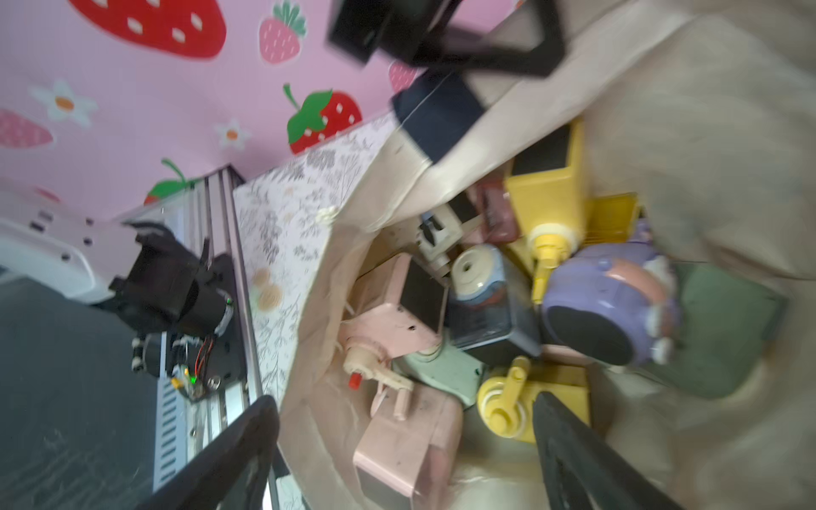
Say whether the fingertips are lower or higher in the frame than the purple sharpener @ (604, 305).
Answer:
lower
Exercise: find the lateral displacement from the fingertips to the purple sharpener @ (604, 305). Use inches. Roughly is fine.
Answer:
right by 5 in
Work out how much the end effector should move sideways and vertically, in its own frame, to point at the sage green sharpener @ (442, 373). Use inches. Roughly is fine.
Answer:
right by 1 in / down by 5 in
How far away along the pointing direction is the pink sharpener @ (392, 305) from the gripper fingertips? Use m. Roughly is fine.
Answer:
0.10 m
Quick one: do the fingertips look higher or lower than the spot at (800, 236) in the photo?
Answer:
lower
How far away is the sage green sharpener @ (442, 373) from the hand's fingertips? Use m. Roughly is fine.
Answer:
0.17 m
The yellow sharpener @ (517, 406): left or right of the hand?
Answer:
right
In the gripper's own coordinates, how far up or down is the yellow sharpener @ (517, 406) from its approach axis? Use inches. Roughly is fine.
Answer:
down by 4 in
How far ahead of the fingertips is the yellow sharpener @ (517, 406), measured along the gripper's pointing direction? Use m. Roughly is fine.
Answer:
0.09 m
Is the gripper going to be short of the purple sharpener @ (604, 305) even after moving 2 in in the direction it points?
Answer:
yes
